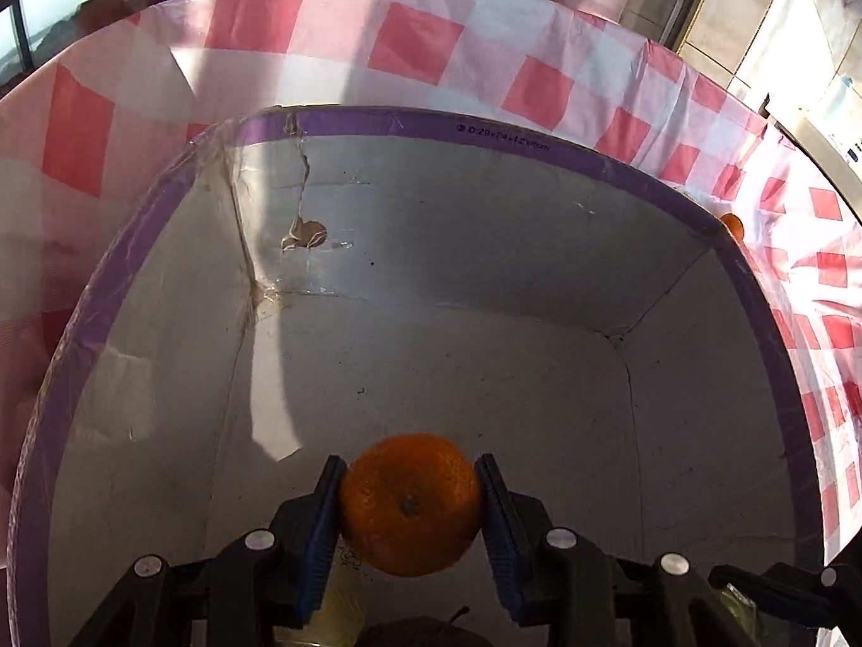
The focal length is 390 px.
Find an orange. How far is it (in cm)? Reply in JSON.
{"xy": [408, 495], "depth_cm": 9.4}
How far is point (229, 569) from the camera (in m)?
0.066
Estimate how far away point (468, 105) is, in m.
0.249
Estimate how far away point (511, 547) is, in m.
0.077
